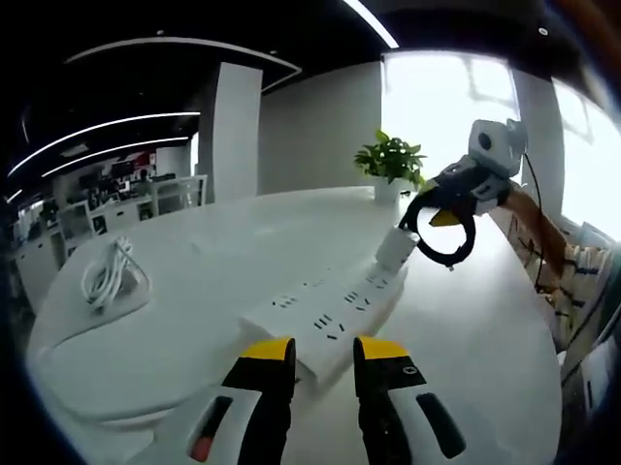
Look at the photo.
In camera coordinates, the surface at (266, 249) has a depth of 0.346 m.
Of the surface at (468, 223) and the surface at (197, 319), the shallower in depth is the surface at (197, 319).
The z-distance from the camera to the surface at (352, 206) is 0.747 m.
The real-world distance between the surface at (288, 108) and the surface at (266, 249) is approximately 3.288 m.
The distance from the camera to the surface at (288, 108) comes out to 2.793 m.
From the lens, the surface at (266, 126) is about 3.192 m away.
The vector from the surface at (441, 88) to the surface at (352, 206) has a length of 2.007 m.
